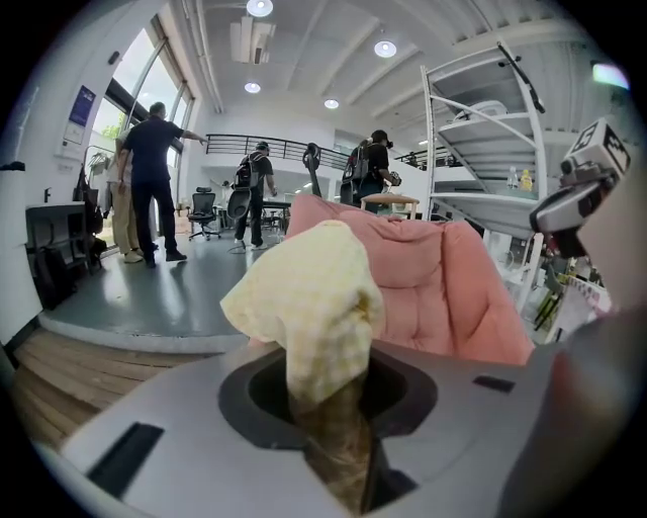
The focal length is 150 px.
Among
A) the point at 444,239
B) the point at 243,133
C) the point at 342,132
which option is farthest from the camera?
the point at 342,132

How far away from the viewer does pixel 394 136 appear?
6.427 meters

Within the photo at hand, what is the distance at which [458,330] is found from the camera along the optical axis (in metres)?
0.335

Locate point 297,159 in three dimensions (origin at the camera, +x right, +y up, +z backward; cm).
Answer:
(-120.8, 427.1, -565.5)

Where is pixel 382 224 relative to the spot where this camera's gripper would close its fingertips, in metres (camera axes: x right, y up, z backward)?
(0.149, 0.156, -0.296)

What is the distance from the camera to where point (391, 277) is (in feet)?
1.279

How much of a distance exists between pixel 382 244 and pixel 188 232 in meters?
4.753

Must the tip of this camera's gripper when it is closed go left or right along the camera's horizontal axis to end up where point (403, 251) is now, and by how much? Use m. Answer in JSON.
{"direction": "right", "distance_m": 0.209}

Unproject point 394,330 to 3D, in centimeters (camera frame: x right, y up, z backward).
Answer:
(18.2, -18.6, -36.7)

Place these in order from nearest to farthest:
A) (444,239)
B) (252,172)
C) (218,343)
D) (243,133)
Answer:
(444,239), (218,343), (252,172), (243,133)

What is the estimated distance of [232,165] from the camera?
4.746m

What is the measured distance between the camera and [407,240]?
0.406 meters

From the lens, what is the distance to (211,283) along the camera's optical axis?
1.021 metres

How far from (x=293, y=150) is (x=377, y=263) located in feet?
23.100

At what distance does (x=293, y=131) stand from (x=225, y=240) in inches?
219.25

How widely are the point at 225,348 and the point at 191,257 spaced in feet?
5.245

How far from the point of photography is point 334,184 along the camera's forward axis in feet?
21.998

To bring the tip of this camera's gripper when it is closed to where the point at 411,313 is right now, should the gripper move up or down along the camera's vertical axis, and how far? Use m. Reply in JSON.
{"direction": "down", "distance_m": 0.095}

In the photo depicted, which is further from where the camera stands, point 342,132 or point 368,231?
point 342,132

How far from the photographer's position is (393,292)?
396 mm

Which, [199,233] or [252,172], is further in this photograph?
[199,233]

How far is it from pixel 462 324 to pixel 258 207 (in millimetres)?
2402

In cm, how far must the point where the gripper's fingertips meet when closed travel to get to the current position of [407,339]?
37.6

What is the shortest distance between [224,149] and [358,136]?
19.736 ft

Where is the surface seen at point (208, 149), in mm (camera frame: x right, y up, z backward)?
(-4497, 4269, -4167)

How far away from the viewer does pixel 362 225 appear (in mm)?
396

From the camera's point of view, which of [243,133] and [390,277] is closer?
[390,277]
